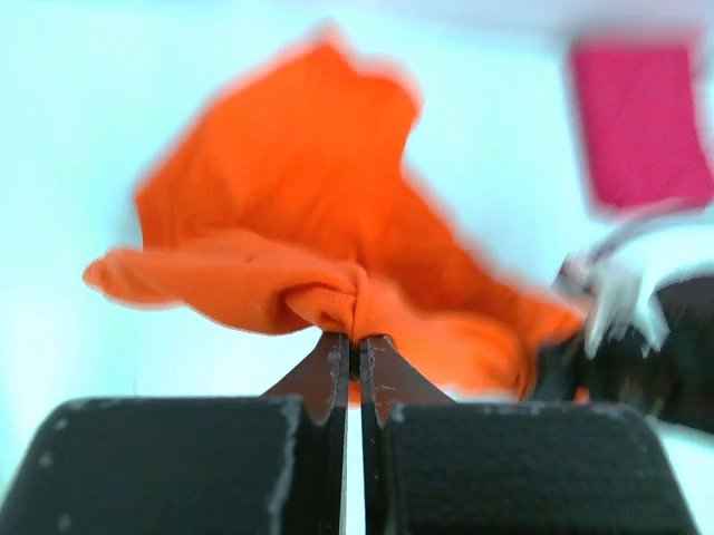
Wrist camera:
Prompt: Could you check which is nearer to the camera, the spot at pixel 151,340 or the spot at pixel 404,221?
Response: spot at pixel 151,340

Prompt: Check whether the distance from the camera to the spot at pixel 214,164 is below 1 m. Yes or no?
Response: yes

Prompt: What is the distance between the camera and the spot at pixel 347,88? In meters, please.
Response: 0.503

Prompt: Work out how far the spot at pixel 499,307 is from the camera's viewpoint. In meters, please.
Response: 0.484

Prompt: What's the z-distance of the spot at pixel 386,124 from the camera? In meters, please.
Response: 0.512

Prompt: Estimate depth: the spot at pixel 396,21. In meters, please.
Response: 0.504

